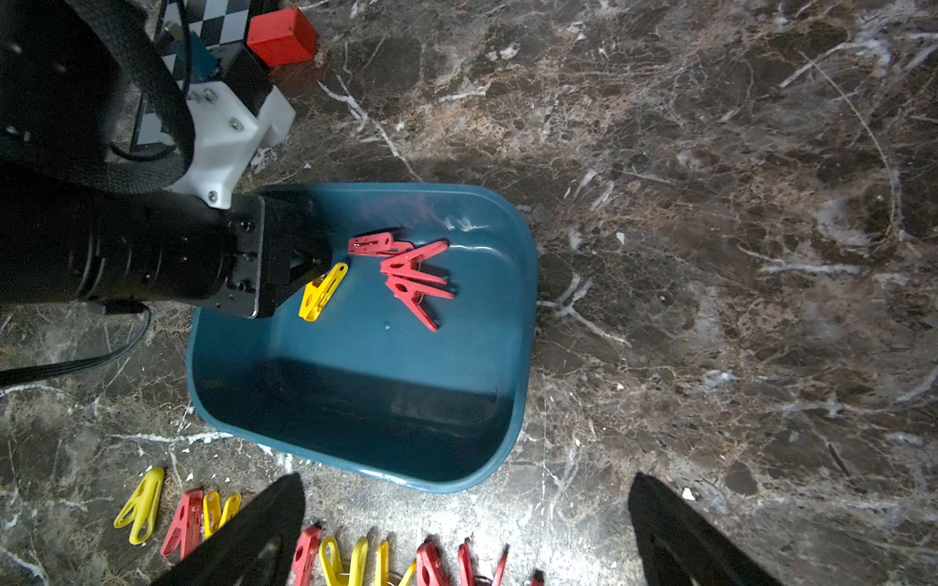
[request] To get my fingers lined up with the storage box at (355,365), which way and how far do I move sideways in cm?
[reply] left by 9.1
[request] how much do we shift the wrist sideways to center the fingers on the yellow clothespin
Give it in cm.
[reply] left by 12.2
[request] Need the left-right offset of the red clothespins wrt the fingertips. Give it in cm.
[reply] left by 4.2
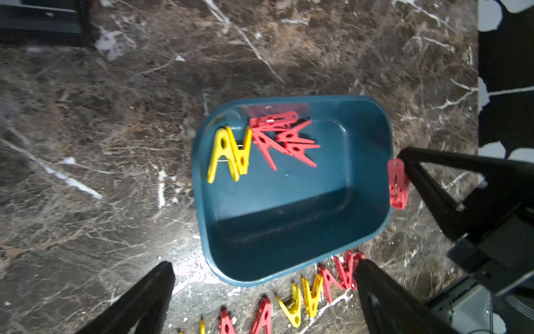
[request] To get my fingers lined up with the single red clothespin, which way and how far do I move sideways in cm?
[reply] right by 14.0
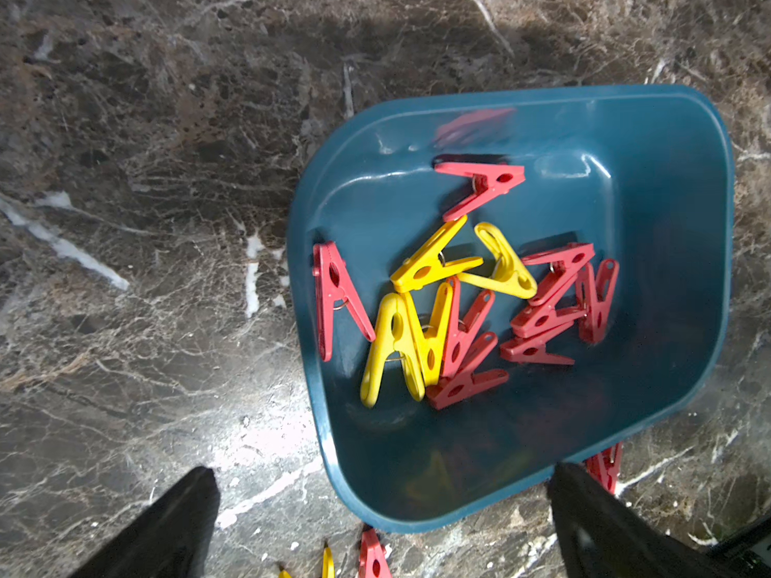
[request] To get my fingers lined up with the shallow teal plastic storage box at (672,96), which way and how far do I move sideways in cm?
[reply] right by 14.5
